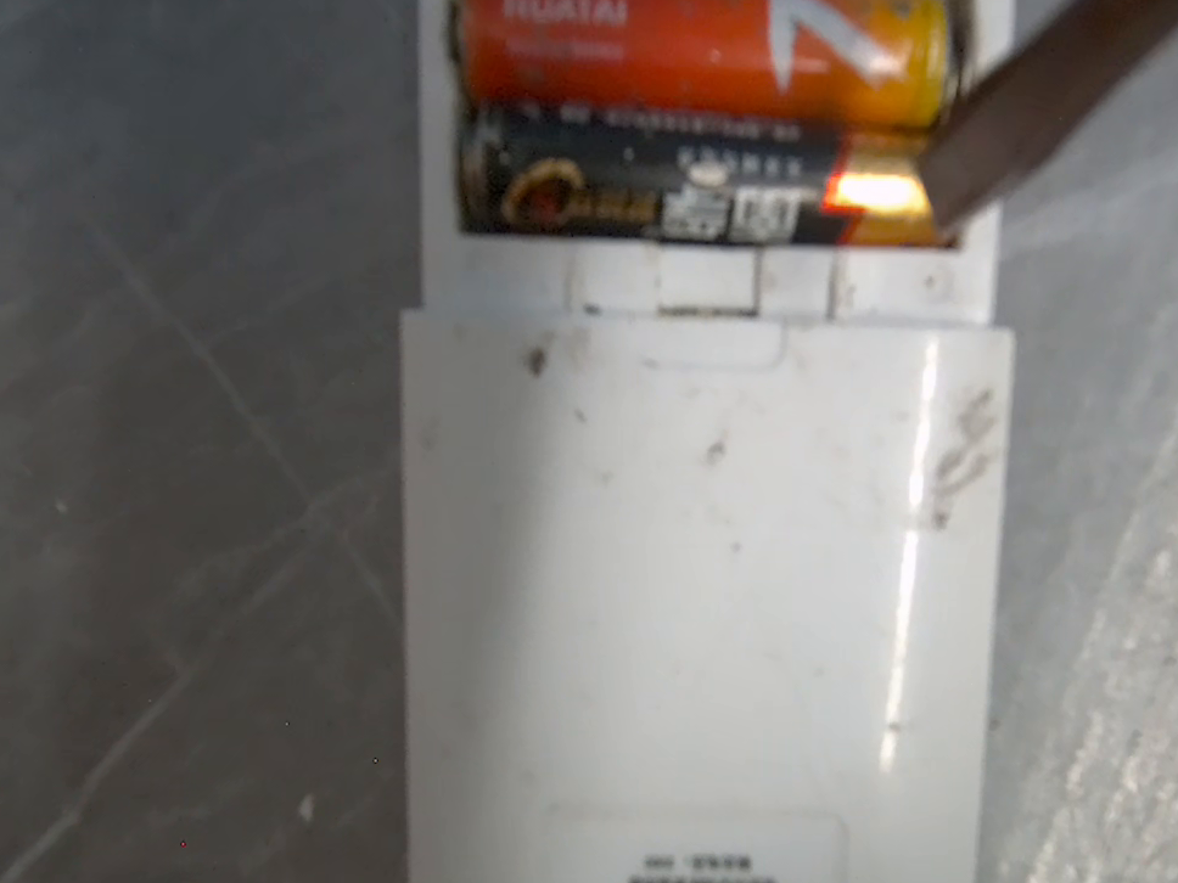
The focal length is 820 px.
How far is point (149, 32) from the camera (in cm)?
9.3
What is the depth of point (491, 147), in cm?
7.0
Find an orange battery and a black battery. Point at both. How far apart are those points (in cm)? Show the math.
Orange battery: at (807, 48), depth ≈ 7.0 cm
Black battery: at (564, 169), depth ≈ 7.0 cm
Difference across the image ≈ 2.3 cm
Depth difference = 7.0 - 7.0 = 0.0 cm
Distance = √(difference across the image² + depth difference²) = √(2.3² + 0.0²) = 2.3 cm
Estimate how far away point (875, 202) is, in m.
0.071
